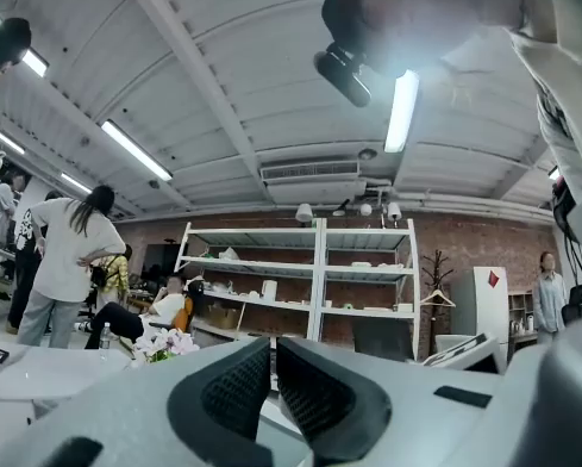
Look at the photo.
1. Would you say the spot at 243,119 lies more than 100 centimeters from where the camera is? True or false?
true
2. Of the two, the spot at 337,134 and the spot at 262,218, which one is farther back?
the spot at 262,218
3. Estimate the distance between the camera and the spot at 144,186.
336 centimeters
